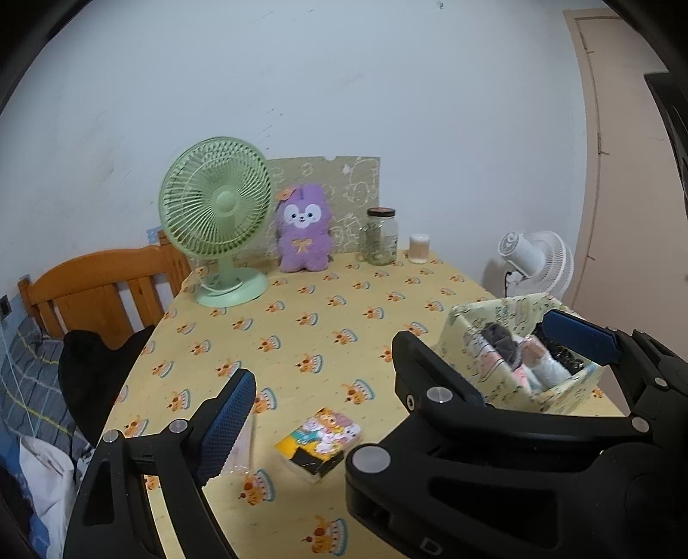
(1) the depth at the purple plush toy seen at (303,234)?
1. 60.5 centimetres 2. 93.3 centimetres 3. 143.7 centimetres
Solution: 1
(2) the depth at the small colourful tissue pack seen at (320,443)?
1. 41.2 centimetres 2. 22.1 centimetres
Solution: 2
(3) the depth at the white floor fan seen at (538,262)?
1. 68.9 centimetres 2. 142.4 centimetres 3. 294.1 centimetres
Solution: 1
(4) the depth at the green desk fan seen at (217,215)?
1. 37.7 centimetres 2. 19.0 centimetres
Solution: 1
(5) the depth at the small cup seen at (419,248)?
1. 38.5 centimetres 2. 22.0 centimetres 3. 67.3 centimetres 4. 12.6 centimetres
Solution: 3
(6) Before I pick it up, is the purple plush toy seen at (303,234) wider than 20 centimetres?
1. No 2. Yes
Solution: 1
